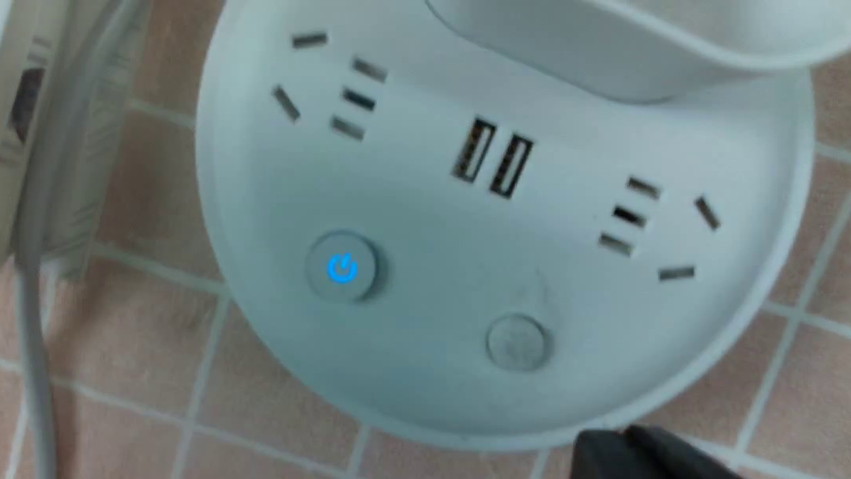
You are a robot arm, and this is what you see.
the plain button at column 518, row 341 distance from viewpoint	163 mm.
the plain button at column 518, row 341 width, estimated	15 mm.
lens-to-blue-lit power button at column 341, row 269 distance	163 mm.
